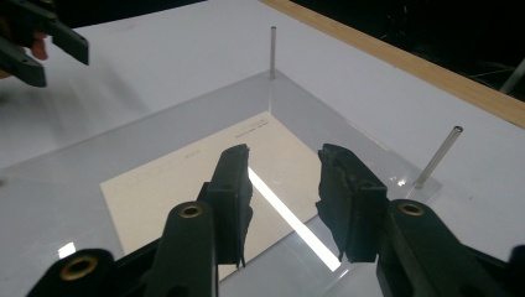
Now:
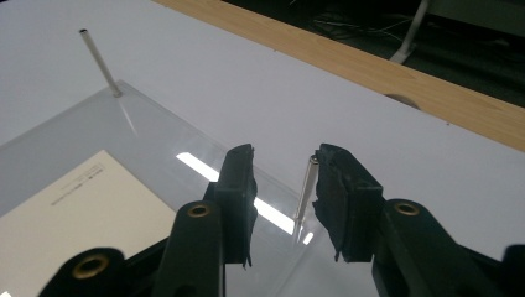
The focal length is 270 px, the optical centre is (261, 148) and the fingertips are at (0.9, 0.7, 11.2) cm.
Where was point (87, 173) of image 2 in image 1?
[257, 123]
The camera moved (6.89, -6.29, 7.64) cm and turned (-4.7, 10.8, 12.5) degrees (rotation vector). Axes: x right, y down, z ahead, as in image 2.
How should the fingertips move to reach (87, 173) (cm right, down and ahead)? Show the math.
In image 1: (257, 123)
Lens distortion: small
With the camera's turn undone = (257, 123) rotated by (4.7, -10.8, -12.5) degrees = (197, 107)
Disparity in x = 197 - 87 = 110 px
Pixels from centre = 197 - 261 = -64 px
Depth = (focal length * move right - pixels from centre * move ahead) / disparity = (270 * 6.89 - (-64) * 7.64) / 110 = (1860.3 - (-488.96)) / 110 = 2349.26 / 110 = 21.4 cm
Right of the camera: about -14.0 cm
Down from the camera: about 2.0 cm
Offset = (right, down, depth) - fingertips = (-14.0, 2.0, 21.4) - (0.9, 0.7, 11.2) = (-14.9, 1.3, 10.2) cm
Between the fingers? no
